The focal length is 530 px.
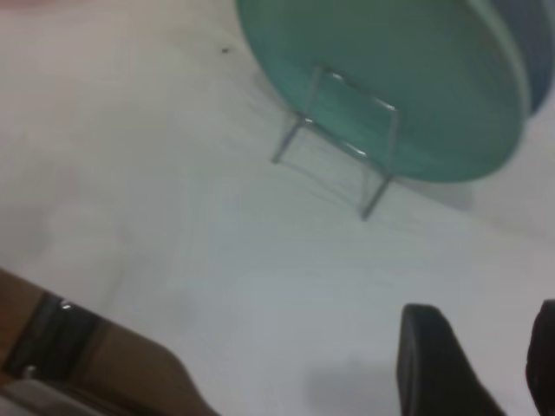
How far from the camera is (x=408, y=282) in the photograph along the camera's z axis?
0.39 metres

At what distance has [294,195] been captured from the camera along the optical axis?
414mm

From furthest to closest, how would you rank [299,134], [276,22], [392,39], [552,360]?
[299,134] > [276,22] > [392,39] > [552,360]

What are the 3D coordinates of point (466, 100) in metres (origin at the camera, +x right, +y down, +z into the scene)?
(0.110, -0.063, 0.302)

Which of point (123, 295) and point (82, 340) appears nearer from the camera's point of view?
point (123, 295)

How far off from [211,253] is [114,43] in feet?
0.67

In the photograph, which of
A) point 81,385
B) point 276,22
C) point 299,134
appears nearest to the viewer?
point 276,22

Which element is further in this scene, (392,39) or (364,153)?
(364,153)

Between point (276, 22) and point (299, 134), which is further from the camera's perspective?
point (299, 134)

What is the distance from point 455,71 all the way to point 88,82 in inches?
11.83

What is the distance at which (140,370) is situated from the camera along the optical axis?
1222 mm

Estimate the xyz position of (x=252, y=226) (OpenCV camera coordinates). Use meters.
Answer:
(-0.016, 0.011, 0.408)

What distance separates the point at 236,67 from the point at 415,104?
174 mm

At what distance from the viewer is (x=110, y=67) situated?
450 mm

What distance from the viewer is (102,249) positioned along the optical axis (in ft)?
1.33

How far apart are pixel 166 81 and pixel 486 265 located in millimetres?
293

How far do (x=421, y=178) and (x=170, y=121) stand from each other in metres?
0.20

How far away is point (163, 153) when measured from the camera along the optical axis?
16.81 inches

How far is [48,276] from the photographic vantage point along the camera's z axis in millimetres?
402

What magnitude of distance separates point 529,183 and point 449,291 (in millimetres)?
108

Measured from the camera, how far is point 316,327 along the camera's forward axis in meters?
0.39

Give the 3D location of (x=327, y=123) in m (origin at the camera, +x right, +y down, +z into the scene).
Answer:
(0.042, -0.070, 0.412)

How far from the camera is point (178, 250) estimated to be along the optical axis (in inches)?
15.92
